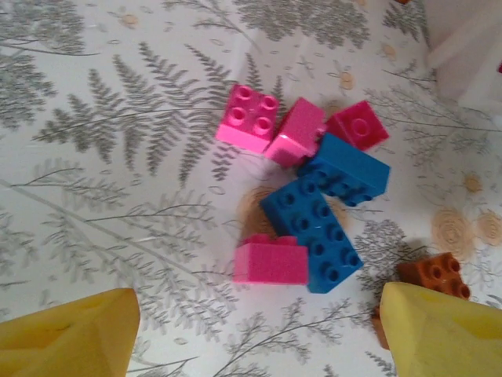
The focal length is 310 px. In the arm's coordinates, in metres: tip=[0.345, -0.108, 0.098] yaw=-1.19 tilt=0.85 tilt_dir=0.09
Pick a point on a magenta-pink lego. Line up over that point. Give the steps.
Magenta-pink lego: pixel (265, 261)
Spot straight below the gripper: (213, 300)
Error right in the image ≈ 0.019 m
Error up in the image ≈ 0.018 m
Image right, in the arm's axes = (cos(yaw), sin(yaw)) = (cos(-1.19), sin(-1.19)) = (0.372, -0.928)
Image up, in the arm's axes = (-sin(yaw), cos(yaw)) = (0.928, 0.372)
Move = error right × image right + error up × image up = 0.019 × (0.372, -0.928) + 0.018 × (0.928, 0.372) = (0.024, -0.011) m
New position = tip + move = (0.345, -0.108) + (0.024, -0.011) = (0.369, -0.119) m
Distance to move = √(0.024² + (-0.011)²) = 0.026 m
Already lined up (within 0.02 m)? 0.026 ≥ 0.02, so no
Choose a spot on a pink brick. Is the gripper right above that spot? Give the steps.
Pink brick: pixel (356, 125)
Spot straight below the gripper: (213, 300)
Error right in the image ≈ 0.090 m
Error up in the image ≈ 0.112 m
Image right, in the arm's axes = (cos(yaw), sin(yaw)) = (cos(-1.19), sin(-1.19)) = (0.372, -0.928)
Image up, in the arm's axes = (-sin(yaw), cos(yaw)) = (0.928, 0.372)
Move = error right × image right + error up × image up = 0.090 × (0.372, -0.928) + 0.112 × (0.928, 0.372) = (0.137, -0.042) m
New position = tip + move = (0.345, -0.108) + (0.137, -0.042) = (0.482, -0.150) m
Distance to move = √(0.137² + (-0.042)²) = 0.143 m
Lined up (within 0.02 m)? 0.143 ≥ 0.02, so no
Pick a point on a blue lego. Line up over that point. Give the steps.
Blue lego: pixel (296, 210)
Spot straight below the gripper: (213, 300)
Error right in the image ≈ 0.043 m
Error up in the image ≈ 0.048 m
Image right, in the arm's axes = (cos(yaw), sin(yaw)) = (cos(-1.19), sin(-1.19)) = (0.372, -0.928)
Image up, in the arm's axes = (-sin(yaw), cos(yaw)) = (0.928, 0.372)
Move = error right × image right + error up × image up = 0.043 × (0.372, -0.928) + 0.048 × (0.928, 0.372) = (0.061, -0.022) m
New position = tip + move = (0.345, -0.108) + (0.061, -0.022) = (0.406, -0.130) m
Distance to move = √(0.061² + (-0.022)²) = 0.065 m
Already lined up (within 0.02 m)? 0.065 ≥ 0.02, so no
